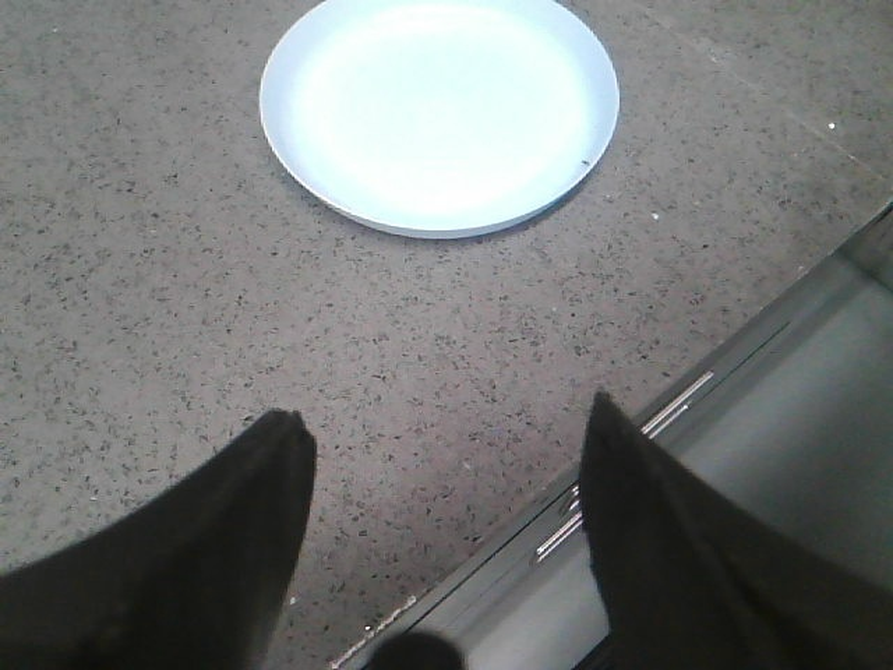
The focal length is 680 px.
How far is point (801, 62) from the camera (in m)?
0.393
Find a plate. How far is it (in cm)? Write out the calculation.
Position in the image: (429, 117)
Opposite edges: (261, 118), (616, 118)
Size in the image = 616 - 261 = 355 px
True size ≈ 17.9 cm
Distance = focal length · true size / size in the image = 680 · 17.9 / 355 = 34.3 cm
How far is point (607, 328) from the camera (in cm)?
30.8
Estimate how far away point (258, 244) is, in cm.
33.0
